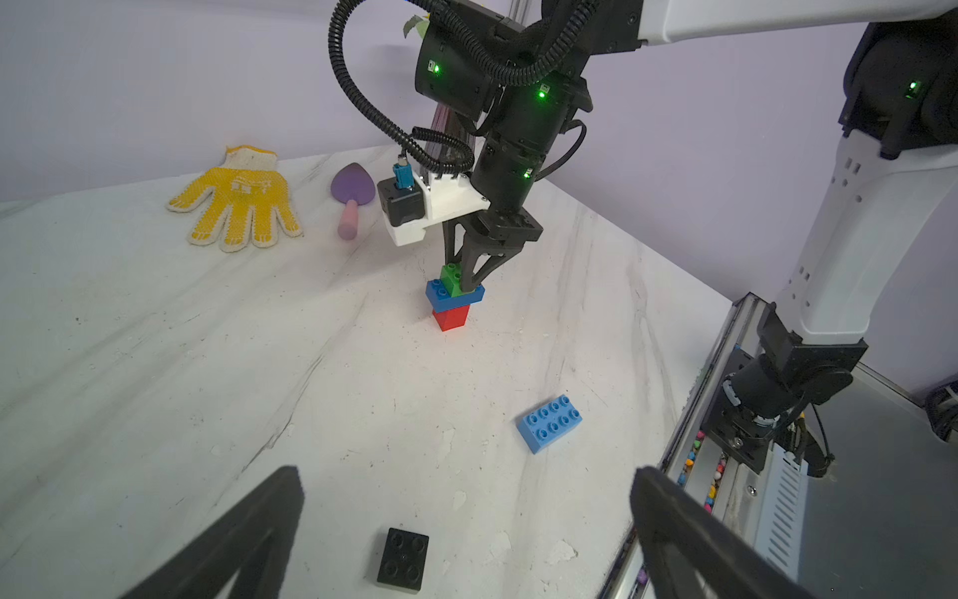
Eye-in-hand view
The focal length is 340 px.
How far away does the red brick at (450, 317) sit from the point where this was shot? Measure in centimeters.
41.2

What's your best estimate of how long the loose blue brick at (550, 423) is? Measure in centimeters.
6.7

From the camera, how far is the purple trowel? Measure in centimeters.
56.6

